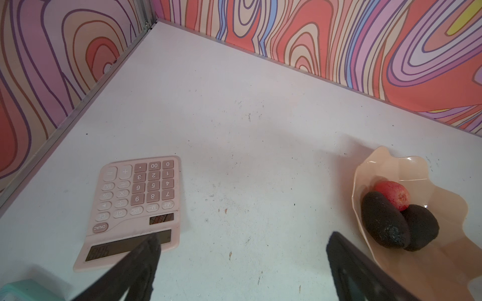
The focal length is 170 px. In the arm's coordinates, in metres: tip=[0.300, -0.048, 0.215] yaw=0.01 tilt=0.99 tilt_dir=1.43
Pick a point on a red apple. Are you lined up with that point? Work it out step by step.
Red apple: pixel (392, 194)
Where the gripper would land if lowered straight down: (212, 247)
Offset right in the picture ~ 0.330 m
Offset up in the picture ~ 0.080 m
Picture right, in the arm's axes = (cos(yaw), sin(yaw)) = (cos(0.01), sin(0.01)) = (1.000, 0.010)
Picture up, in the arm's axes = (-sin(yaw), cos(yaw)) = (-0.010, 1.000)
Move = offset right * picture right + offset up * picture up = 0.330 * (1.000, 0.010) + 0.080 * (-0.010, 1.000) = (0.329, 0.083) m
Goal = tip + move = (0.300, -0.048) + (0.329, 0.083) = (0.629, 0.035) m
Length of the move = sqrt(0.329**2 + 0.083**2) = 0.339 m
Lined up (within 0.02 m)? 0.339 >= 0.02, so no
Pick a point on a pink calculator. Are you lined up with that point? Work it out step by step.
Pink calculator: pixel (135, 206)
Where the gripper would land if lowered straight down: (212, 247)
Offset right in the picture ~ -0.119 m
Offset up in the picture ~ 0.051 m
Picture right, in the arm's axes = (cos(yaw), sin(yaw)) = (cos(0.01), sin(0.01)) = (1.000, 0.010)
Picture up, in the arm's axes = (-sin(yaw), cos(yaw)) = (-0.010, 1.000)
Move = offset right * picture right + offset up * picture up = -0.119 * (1.000, 0.010) + 0.051 * (-0.010, 1.000) = (-0.120, 0.050) m
Goal = tip + move = (0.300, -0.048) + (-0.120, 0.050) = (0.180, 0.002) m
Length of the move = sqrt((-0.120)**2 + 0.050**2) = 0.130 m
Lined up (within 0.02 m)? 0.130 >= 0.02, so no
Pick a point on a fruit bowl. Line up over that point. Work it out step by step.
Fruit bowl: pixel (391, 167)
Where the gripper would land if lowered straight down: (212, 247)
Offset right in the picture ~ 0.368 m
Offset up in the picture ~ 0.137 m
Picture right, in the arm's axes = (cos(yaw), sin(yaw)) = (cos(0.01), sin(0.01)) = (1.000, 0.010)
Picture up, in the arm's axes = (-sin(yaw), cos(yaw)) = (-0.010, 1.000)
Move = offset right * picture right + offset up * picture up = 0.368 * (1.000, 0.010) + 0.137 * (-0.010, 1.000) = (0.367, 0.141) m
Goal = tip + move = (0.300, -0.048) + (0.367, 0.141) = (0.667, 0.093) m
Length of the move = sqrt(0.367**2 + 0.141**2) = 0.393 m
Lined up to begin with (within 0.02 m)? 0.393 >= 0.02, so no
